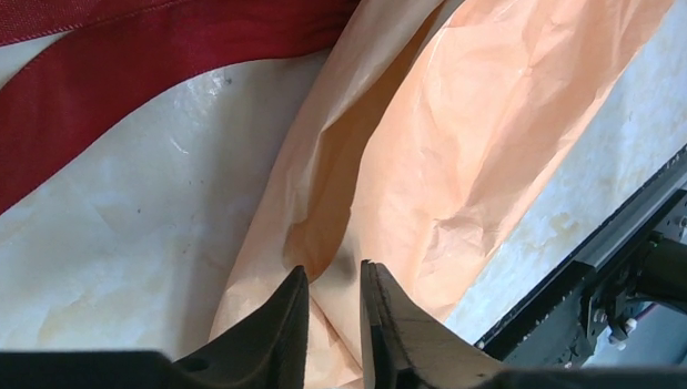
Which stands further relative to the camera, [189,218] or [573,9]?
[573,9]

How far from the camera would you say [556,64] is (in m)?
0.21

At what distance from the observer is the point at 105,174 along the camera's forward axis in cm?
14.4

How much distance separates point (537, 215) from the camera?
1.066 ft

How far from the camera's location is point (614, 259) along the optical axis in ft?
1.42

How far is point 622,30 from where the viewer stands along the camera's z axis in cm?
21.9

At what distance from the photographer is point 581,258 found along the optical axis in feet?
1.31

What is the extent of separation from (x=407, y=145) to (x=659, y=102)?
33.9 centimetres

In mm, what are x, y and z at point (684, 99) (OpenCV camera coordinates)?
(308, -86, 435)

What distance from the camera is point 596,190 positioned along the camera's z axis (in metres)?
0.38

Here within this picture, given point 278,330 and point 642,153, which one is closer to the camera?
point 278,330

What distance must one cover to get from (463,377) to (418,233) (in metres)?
0.13

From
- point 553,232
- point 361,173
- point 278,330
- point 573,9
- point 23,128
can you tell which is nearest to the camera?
point 278,330

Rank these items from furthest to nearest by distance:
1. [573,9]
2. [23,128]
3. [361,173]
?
[573,9] → [361,173] → [23,128]

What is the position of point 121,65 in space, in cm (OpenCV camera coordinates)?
(-6.4, -3.7, 13.8)

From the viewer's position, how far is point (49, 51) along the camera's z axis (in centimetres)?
12.6

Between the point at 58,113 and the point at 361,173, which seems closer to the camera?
the point at 58,113

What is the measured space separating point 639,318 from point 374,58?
1.749 ft

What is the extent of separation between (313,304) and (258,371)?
3.93 inches

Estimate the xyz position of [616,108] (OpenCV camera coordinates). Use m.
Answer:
(0.200, -0.063, 0.353)

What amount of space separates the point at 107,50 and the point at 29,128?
1.17 inches

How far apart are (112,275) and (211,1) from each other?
0.09 meters

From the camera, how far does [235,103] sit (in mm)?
165
